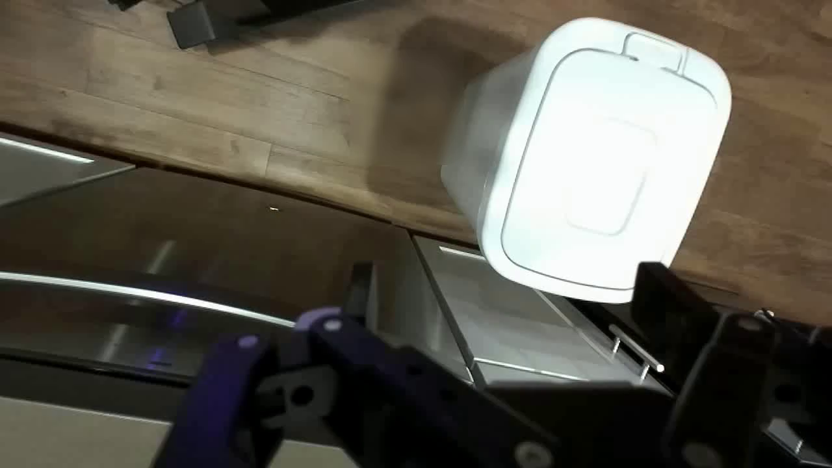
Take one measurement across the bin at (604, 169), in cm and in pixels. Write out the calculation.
Actual span: about 38.1 cm
Edges: (527, 286), (628, 25)
Apparent span = sqrt((628 - 527)^2 + (286 - 25)^2) = 280 px
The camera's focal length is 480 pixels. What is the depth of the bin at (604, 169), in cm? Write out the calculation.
Distance = focal length * actual span / apparent span = 480 * 38.1 / 280 = 65.3 cm
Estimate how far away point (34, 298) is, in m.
0.395
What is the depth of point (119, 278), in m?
0.410
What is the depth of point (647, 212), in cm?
69.8
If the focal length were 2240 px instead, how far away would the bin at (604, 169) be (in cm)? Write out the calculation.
Distance = focal length * actual span / apparent span = 2240 * 38.1 / 280 = 304.8 cm
